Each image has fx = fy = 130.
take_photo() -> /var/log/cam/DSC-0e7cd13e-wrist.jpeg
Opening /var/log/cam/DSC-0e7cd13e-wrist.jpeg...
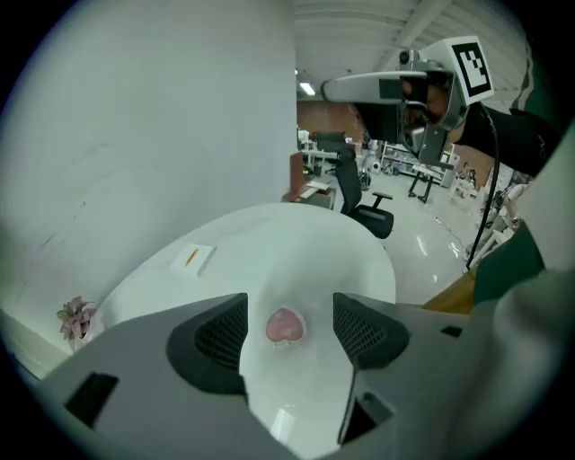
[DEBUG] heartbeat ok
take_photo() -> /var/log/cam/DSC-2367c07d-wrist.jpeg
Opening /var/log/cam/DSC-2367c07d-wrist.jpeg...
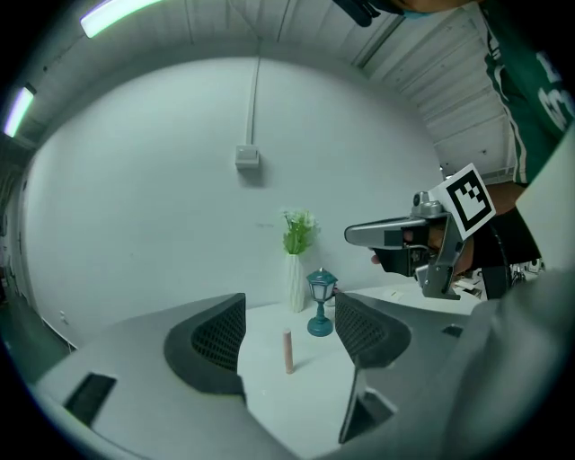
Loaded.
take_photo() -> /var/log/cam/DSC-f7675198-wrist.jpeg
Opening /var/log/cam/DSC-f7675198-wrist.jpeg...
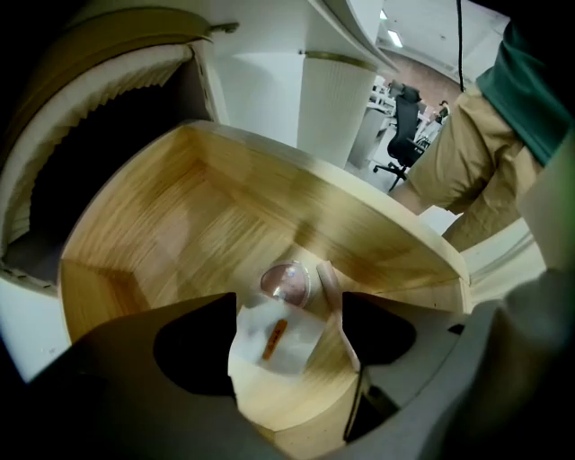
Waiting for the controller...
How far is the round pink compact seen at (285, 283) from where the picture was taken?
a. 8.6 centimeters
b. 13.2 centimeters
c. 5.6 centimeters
b. 13.2 centimeters
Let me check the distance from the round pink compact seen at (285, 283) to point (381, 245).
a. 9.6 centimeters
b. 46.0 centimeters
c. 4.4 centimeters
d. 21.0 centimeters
a. 9.6 centimeters
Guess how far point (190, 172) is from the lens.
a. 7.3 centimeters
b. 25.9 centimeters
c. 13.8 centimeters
c. 13.8 centimeters
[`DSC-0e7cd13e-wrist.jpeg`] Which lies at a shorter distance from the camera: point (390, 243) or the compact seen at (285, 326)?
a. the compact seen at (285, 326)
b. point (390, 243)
a. the compact seen at (285, 326)
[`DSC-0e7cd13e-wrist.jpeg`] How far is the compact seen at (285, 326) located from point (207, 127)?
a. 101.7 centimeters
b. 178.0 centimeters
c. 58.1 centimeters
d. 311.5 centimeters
c. 58.1 centimeters
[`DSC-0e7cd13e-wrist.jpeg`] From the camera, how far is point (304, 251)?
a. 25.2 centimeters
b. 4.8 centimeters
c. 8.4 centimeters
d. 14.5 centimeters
a. 25.2 centimeters
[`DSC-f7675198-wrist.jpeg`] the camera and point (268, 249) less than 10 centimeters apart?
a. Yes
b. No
b. No
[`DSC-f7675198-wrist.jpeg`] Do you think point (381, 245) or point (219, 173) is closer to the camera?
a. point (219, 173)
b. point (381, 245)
b. point (381, 245)
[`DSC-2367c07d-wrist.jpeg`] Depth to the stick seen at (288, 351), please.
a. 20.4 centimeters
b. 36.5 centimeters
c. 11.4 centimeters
a. 20.4 centimeters
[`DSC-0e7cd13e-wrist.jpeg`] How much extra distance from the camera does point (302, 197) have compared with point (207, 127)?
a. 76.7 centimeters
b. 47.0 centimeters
a. 76.7 centimeters
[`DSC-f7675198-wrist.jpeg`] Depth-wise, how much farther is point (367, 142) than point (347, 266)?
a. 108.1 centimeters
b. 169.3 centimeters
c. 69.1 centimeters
a. 108.1 centimeters
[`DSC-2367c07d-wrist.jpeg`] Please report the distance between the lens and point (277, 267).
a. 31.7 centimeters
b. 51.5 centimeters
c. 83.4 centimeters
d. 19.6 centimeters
b. 51.5 centimeters
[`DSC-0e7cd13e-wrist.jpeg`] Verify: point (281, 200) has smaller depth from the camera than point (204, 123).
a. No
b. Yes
a. No
